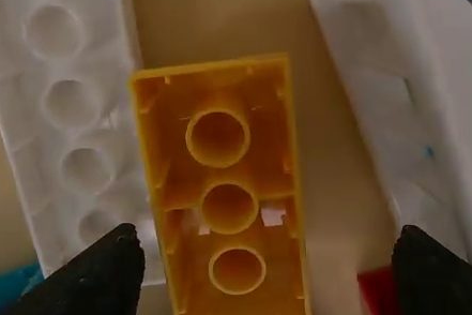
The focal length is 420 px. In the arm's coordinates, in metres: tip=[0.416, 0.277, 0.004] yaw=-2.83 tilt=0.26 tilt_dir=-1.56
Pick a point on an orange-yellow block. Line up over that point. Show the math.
Orange-yellow block: at (216, 120)
Where the gripper would land: (265, 239)
Gap right in the image ≈ -0.010 m
Gap up in the image ≈ 0.030 m
Image right, in the arm's axes = (cos(yaw), sin(yaw)) = (cos(-2.83), sin(-2.83)) = (-0.952, -0.307)
Image up, in the arm's axes = (-sin(yaw), cos(yaw)) = (0.307, -0.952)
Move = gap right · image right + gap up · image up = -0.010 · (-0.952, -0.307) + 0.030 · (0.307, -0.952) = (0.019, -0.025) m
Goal = tip + move = (0.416, 0.277) + (0.019, -0.025) = (0.435, 0.252) m
Length of the move = √(0.019² + (-0.025)²) = 0.031 m
Lined up to begin with (within 0.02 m)? 0.031 ≥ 0.02, so no
